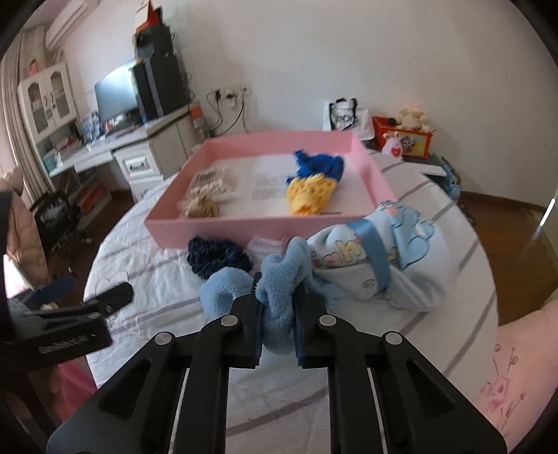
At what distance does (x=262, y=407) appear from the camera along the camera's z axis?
12.3 cm

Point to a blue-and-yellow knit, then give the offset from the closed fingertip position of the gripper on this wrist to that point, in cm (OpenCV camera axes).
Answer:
(314, 182), offset (4.6, -9.0, 13.3)

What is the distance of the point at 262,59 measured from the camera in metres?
1.020

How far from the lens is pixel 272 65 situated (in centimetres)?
104.6

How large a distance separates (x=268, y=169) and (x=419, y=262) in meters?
0.304

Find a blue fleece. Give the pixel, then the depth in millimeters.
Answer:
(279, 279), 91 millimeters

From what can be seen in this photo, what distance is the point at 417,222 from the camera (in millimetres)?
132

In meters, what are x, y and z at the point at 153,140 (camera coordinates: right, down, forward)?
(-0.648, -0.443, 0.934)

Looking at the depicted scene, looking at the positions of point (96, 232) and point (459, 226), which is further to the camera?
point (96, 232)

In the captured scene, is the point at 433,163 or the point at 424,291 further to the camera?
the point at 433,163

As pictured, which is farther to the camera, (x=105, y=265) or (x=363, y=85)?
(x=363, y=85)

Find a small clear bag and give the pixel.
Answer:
(267, 243)

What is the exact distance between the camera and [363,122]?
1.075 m

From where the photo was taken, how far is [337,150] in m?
0.399

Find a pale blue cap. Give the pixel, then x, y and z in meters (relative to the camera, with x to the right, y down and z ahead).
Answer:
[377,258], at (0.064, 0.021, 0.125)

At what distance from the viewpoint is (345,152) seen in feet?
1.307

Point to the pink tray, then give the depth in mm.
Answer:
(223,225), 223 mm

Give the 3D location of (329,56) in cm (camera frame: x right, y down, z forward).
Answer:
(31.2, -99.4, 95.4)

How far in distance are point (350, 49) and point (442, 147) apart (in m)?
0.953

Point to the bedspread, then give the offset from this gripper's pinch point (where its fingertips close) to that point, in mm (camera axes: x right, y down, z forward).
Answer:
(140, 265), offset (-184, 17, 113)

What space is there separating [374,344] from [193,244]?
0.679 feet

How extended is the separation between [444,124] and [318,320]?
168.6cm

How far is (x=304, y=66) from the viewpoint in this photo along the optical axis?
1.023m
